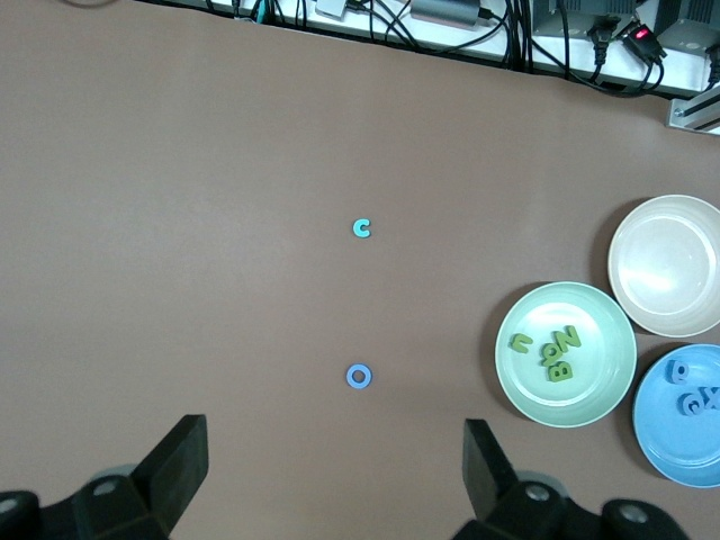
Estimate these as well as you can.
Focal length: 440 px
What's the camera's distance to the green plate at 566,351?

~60.2 cm.

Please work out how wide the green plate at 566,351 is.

~19.1 cm.

